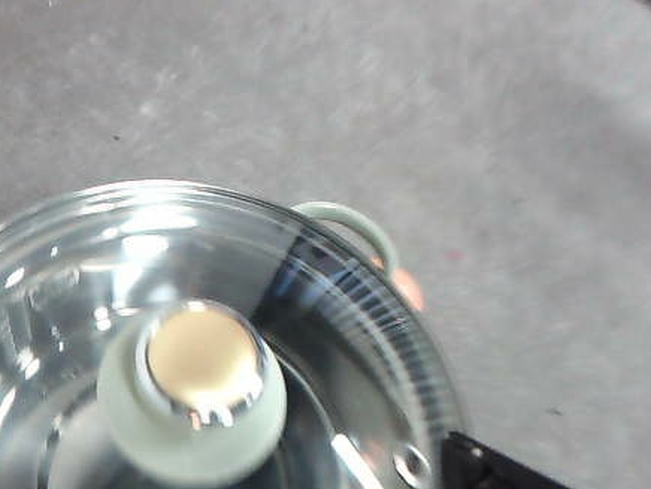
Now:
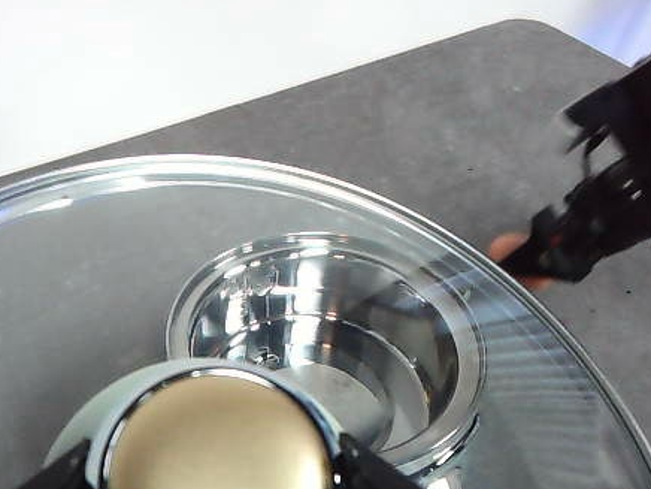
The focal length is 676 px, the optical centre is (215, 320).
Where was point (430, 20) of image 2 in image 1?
out of view
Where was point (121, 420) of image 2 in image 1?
moved
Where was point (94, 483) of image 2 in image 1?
on the gripper
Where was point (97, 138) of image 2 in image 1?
out of view
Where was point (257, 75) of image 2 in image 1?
out of view
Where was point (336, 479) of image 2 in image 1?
on the gripper
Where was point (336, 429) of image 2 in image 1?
moved
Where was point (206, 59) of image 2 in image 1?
out of view
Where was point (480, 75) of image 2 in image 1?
out of view
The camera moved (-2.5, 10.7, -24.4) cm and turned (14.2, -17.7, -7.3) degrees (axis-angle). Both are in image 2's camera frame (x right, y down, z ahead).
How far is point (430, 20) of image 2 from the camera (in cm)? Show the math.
Same point in image 1: out of view, so can't triangulate
Depth by eye ~ 100.8 cm
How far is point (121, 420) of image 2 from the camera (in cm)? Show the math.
Same point in image 1: it moved, so can't triangulate
Depth by eye ~ 11.4 cm
